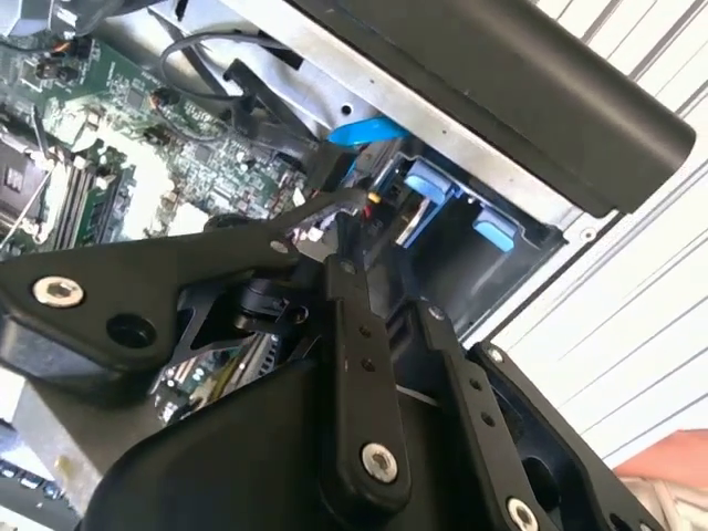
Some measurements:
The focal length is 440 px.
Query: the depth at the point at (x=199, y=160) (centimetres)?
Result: 32.9 centimetres.
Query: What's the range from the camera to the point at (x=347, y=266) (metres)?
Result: 0.122 metres.
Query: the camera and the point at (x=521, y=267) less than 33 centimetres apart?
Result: Yep.
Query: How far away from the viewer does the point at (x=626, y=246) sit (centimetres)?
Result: 31.1 centimetres.
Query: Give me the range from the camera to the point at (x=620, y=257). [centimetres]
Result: 31.6 centimetres.
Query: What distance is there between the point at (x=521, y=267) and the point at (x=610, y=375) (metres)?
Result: 0.256 metres.
